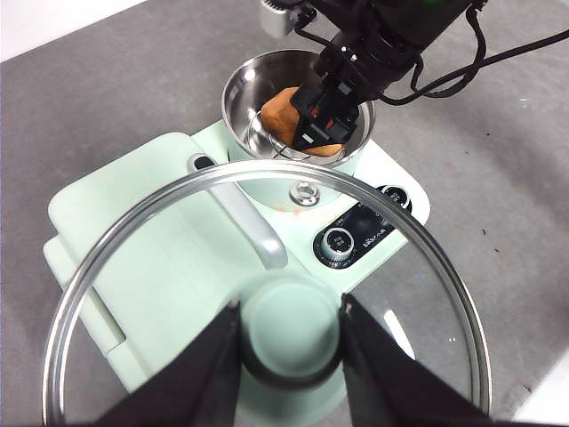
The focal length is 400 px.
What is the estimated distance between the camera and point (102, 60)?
0.606 metres

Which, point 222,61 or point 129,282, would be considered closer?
point 129,282

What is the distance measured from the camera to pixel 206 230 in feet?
1.309

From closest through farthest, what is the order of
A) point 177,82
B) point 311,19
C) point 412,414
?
point 412,414 < point 311,19 < point 177,82

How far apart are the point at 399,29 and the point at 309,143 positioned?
0.144 m

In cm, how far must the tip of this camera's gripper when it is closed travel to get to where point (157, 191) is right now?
8.0

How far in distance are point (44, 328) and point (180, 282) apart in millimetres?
177

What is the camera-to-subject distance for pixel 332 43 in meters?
0.347

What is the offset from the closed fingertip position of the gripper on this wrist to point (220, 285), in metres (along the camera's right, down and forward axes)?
(-0.066, 0.037, 0.252)

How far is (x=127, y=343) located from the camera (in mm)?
354

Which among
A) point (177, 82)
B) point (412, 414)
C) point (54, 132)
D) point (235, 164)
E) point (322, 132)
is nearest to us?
point (412, 414)

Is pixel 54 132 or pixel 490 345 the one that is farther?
pixel 54 132

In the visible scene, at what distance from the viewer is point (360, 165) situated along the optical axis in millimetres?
487

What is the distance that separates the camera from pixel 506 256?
509mm

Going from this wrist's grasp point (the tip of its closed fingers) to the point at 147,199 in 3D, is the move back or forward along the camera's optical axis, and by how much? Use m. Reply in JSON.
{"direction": "forward", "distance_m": 0.040}

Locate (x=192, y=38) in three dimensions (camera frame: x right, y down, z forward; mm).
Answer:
(-156, -278, 643)

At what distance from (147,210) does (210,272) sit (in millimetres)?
226

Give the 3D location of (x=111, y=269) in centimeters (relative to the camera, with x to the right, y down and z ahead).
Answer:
(-16.6, 5.1, 37.6)

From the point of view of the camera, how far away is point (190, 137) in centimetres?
45.8

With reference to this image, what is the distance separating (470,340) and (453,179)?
0.443 metres

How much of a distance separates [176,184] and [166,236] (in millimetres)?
241

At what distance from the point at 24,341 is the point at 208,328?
425 mm

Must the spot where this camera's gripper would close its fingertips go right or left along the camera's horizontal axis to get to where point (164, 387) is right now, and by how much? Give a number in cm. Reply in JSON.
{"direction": "left", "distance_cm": 2.5}

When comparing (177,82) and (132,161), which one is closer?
(132,161)

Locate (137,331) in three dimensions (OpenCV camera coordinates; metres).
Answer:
(-0.134, 0.102, 0.353)

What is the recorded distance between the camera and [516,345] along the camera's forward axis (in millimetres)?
458

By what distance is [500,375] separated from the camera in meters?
0.442
